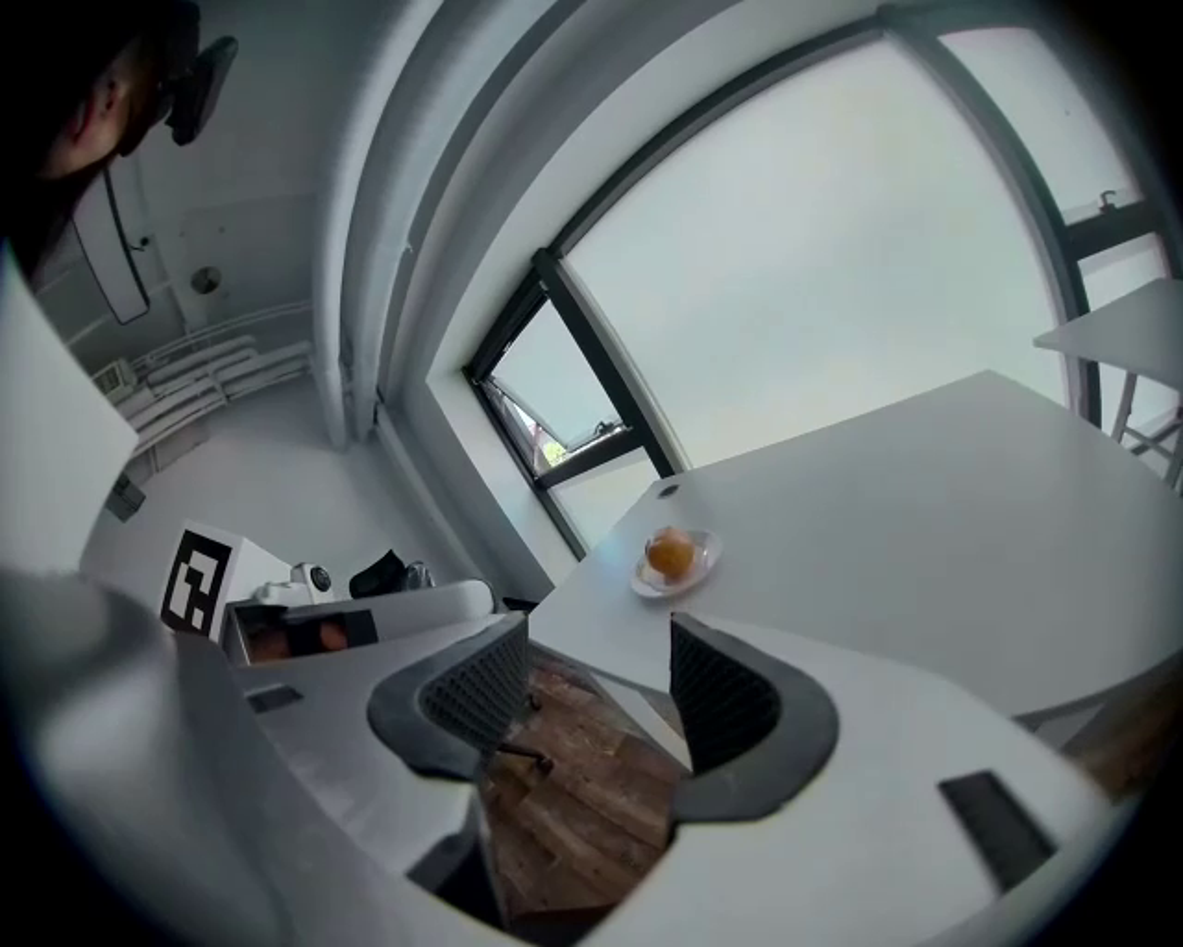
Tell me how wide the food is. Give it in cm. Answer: 6.9
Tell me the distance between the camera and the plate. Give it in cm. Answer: 39.9
